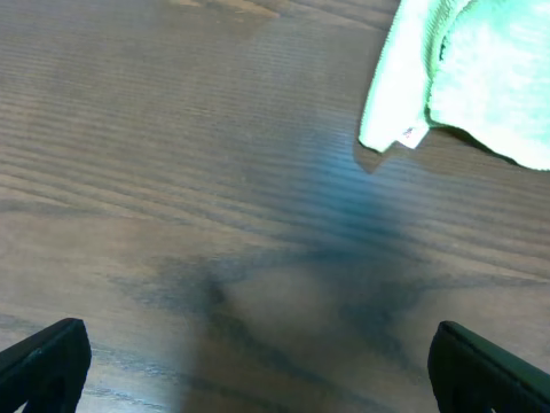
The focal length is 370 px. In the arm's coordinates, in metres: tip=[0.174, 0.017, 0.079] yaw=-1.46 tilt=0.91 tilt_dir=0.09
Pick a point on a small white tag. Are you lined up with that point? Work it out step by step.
Small white tag: at (415, 133)
Where the gripper would land if lowered vertically: (247, 363)
Offset right in the picture ≈ 0.105 m
Offset up in the picture ≈ 0.138 m
Picture right, in the arm's axes = (cos(yaw), sin(yaw)) = (cos(-1.46), sin(-1.46)) = (0.111, -0.994)
Picture up, in the arm's axes = (-sin(yaw), cos(yaw)) = (0.994, 0.111)
Move = offset right * picture right + offset up * picture up = 0.105 * (0.111, -0.994) + 0.138 * (0.994, 0.111) = (0.149, -0.089) m
Goal = tip + move = (0.174, 0.017) + (0.149, -0.089) = (0.323, -0.072) m
Distance to move = sqrt(0.149^2 + (-0.089)^2) = 0.174 m
Lined up (within 0.02 m)? 0.174 >= 0.02, so no
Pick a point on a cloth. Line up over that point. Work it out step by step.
Cloth: at (488, 68)
Where the gripper would land if lowered vertically: (247, 363)
Offset right in the picture ≈ 0.162 m
Offset up in the picture ≈ 0.190 m
Picture right, in the arm's axes = (cos(yaw), sin(yaw)) = (cos(-1.46), sin(-1.46)) = (0.111, -0.994)
Picture up, in the arm's axes = (-sin(yaw), cos(yaw)) = (0.994, 0.111)
Move = offset right * picture right + offset up * picture up = 0.162 * (0.111, -0.994) + 0.190 * (0.994, 0.111) = (0.207, -0.140) m
Goal = tip + move = (0.174, 0.017) + (0.207, -0.140) = (0.381, -0.123) m
Distance to move = sqrt(0.207^2 + (-0.140)^2) = 0.250 m
Lined up before the move (within 0.02 m)? 0.250 >= 0.02, so no
